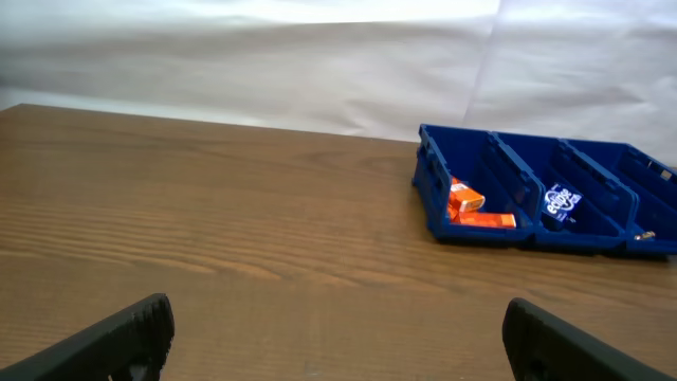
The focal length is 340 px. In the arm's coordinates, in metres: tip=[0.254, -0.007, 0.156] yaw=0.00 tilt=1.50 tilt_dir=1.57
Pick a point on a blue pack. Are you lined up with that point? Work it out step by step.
Blue pack: pixel (563, 200)
Spot straight below the gripper: below the image
Offset right in the image ~ 0.258 m
Offset up in the image ~ 0.280 m
Image right, in the arm's axes = (cos(yaw), sin(yaw)) = (cos(0.00), sin(0.00)) = (1.000, 0.000)
Image up, in the arm's axes = (-sin(yaw), cos(yaw)) = (0.000, 1.000)
Move = offset right * image right + offset up * image up = 0.258 * (1.000, 0.000) + 0.280 * (0.000, 1.000) = (0.258, 0.280) m
New position = tip + move = (0.254, -0.007) + (0.258, 0.280) = (0.512, 0.273) m
Distance to move = sqrt(0.258**2 + 0.280**2) = 0.381 m
Lined up (within 0.02 m)? 0.381 >= 0.02, so no
